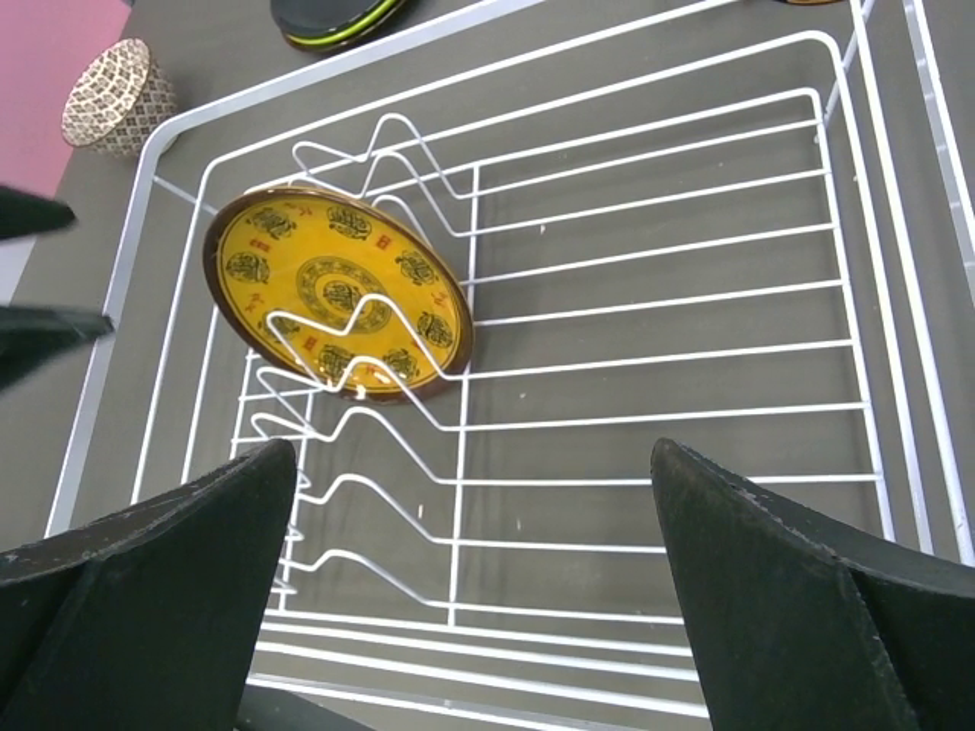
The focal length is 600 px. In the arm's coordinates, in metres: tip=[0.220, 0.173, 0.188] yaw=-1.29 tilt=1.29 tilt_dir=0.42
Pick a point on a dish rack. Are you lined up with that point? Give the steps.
Dish rack: at (594, 235)
Where the gripper would land if lowered straight down: (624, 530)
Error right in the image ≈ -0.002 m
Error up in the image ≈ 0.168 m
Image right, in the arm's axes = (cos(yaw), sin(yaw)) = (cos(-1.29), sin(-1.29)) = (0.277, -0.961)
Image up, in the arm's axes = (-sin(yaw), cos(yaw)) = (0.961, 0.277)
Move = error right · image right + error up · image up = -0.002 · (0.277, -0.961) + 0.168 · (0.961, 0.277) = (0.161, 0.048) m
Goal = tip + move = (0.220, 0.173) + (0.161, 0.048) = (0.381, 0.221) m
Distance to move = √(0.161² + 0.048²) = 0.168 m
Lined up (within 0.02 m)? 0.168 ≥ 0.02, so no
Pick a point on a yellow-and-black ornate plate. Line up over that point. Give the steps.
Yellow-and-black ornate plate: at (306, 252)
Where the gripper would land if lowered straight down: (624, 530)
Error right in the image ≈ -0.133 m
Error up in the image ≈ 0.137 m
Image right, in the arm's axes = (cos(yaw), sin(yaw)) = (cos(-1.29), sin(-1.29)) = (0.277, -0.961)
Image up, in the arm's axes = (-sin(yaw), cos(yaw)) = (0.961, 0.277)
Move = error right · image right + error up · image up = -0.133 · (0.277, -0.961) + 0.137 · (0.961, 0.277) = (0.095, 0.166) m
Goal = tip + move = (0.220, 0.173) + (0.095, 0.166) = (0.315, 0.339) m
Distance to move = √(0.095² + 0.166²) = 0.191 m
Lined up already (within 0.02 m)? 0.191 ≥ 0.02, so no
